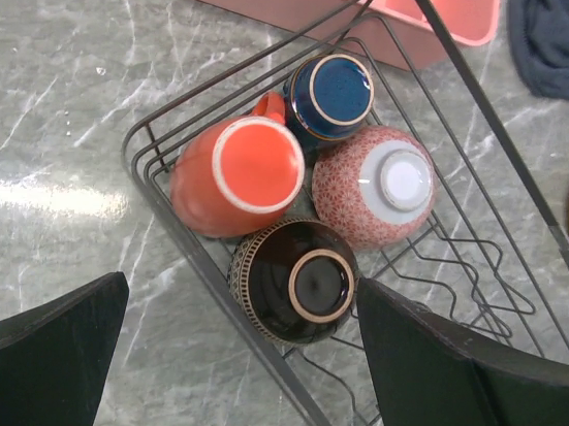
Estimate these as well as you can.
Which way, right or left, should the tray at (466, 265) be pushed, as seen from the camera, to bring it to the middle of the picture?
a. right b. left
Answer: b
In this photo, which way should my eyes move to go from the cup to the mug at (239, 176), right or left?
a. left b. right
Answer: a
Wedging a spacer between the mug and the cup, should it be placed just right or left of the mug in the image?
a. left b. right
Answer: b
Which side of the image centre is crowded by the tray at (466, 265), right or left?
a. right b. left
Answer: a
